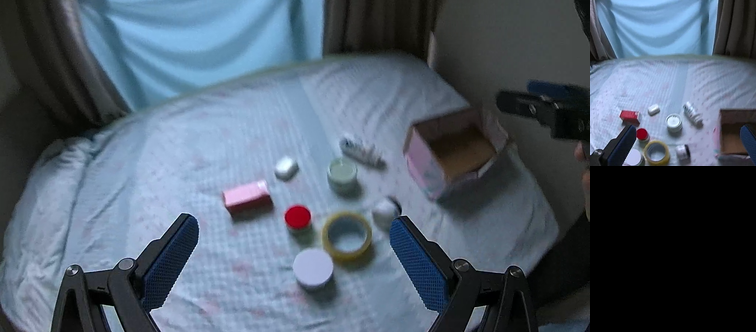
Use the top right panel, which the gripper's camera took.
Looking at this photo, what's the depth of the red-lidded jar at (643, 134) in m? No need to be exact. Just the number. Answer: 0.46
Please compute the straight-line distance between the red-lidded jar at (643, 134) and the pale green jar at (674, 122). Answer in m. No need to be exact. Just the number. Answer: 0.14
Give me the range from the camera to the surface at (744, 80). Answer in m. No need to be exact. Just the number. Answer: 0.63
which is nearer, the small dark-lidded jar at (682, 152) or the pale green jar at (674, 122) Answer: small dark-lidded jar
